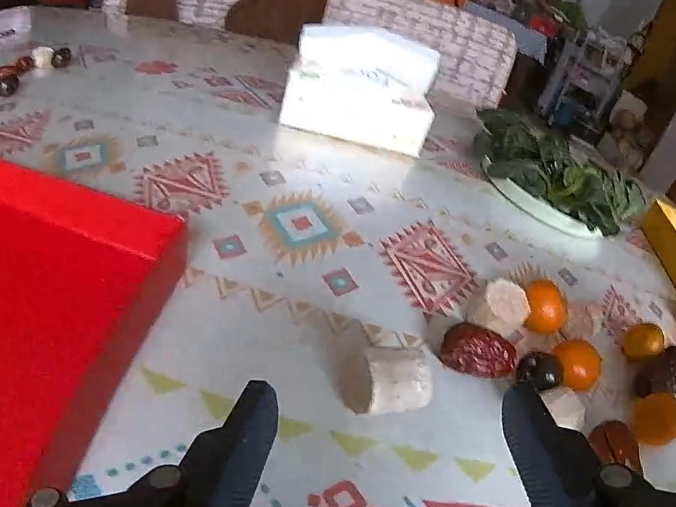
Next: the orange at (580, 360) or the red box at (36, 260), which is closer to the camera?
The red box, by the look of it.
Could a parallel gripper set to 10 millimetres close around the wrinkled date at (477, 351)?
Nope.
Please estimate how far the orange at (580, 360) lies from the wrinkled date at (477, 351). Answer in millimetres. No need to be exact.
69 millimetres or so.
